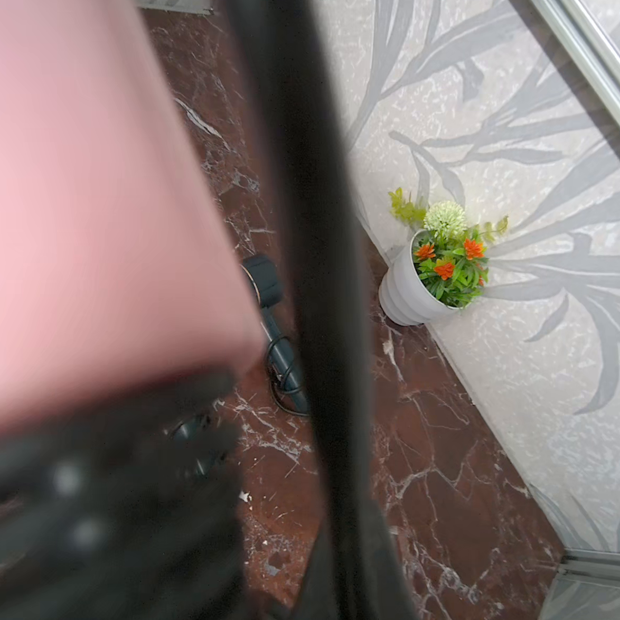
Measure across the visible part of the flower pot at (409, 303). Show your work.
Real size ≈ 10.3 cm
Edges: (393, 259), (426, 321)
Size in the image = √((426 - 393)² + (321 - 259)²) = 70 px
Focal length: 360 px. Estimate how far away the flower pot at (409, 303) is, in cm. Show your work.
Distance = focal length · real size / size in the image = 360 · 10.3 / 70 = 53.0 cm
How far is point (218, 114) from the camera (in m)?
0.590
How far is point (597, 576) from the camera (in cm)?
58.3
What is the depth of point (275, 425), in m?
0.446
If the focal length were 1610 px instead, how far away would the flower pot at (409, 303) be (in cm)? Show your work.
Distance = focal length · real size / size in the image = 1610 · 10.3 / 70 = 236.9 cm
